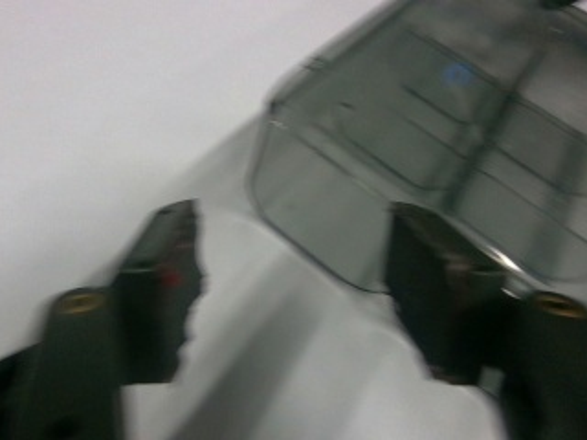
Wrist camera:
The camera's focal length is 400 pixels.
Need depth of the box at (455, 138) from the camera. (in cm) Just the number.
20.5

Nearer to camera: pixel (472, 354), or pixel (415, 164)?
pixel (472, 354)

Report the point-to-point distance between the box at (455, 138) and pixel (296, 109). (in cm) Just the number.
8.3

